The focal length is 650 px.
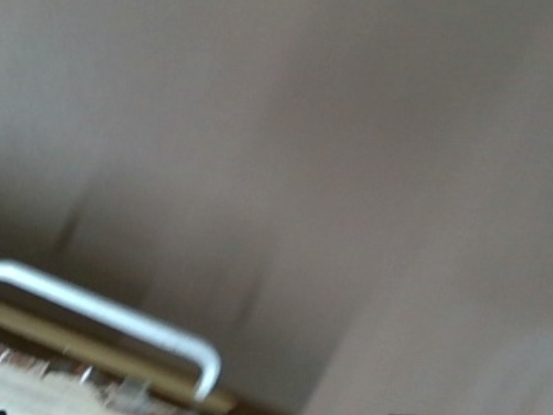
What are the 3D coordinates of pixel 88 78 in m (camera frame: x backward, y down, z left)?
(-0.513, -0.104, 0.152)

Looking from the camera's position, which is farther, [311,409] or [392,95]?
[311,409]

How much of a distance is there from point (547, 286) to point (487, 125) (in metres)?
0.17

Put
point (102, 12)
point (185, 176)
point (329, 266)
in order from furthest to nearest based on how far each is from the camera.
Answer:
1. point (329, 266)
2. point (185, 176)
3. point (102, 12)

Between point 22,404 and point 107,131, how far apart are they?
0.721 feet

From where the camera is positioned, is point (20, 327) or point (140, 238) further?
point (140, 238)

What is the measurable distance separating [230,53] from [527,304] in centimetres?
36.6

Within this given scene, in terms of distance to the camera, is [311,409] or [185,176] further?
[311,409]

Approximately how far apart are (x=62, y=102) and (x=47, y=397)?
0.755ft

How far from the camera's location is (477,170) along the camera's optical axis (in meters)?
0.58

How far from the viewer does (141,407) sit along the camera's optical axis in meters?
0.39

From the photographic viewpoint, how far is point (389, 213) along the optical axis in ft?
1.90

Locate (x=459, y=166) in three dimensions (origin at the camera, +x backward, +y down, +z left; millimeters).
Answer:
(-582, -37, -163)

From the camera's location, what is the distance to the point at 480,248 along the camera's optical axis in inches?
23.71

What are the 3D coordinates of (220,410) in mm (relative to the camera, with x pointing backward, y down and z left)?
(-431, 136, 38)

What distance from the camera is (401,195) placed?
0.58m

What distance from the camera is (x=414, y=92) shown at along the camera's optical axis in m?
0.56

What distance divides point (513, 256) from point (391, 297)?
4.84 inches

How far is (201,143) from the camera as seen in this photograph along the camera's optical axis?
1.768 ft

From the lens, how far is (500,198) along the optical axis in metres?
0.59

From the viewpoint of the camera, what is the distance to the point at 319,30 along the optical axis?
1.756ft

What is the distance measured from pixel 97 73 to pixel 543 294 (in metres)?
0.46

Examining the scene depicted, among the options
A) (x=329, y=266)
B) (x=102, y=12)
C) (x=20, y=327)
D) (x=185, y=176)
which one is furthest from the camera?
(x=329, y=266)
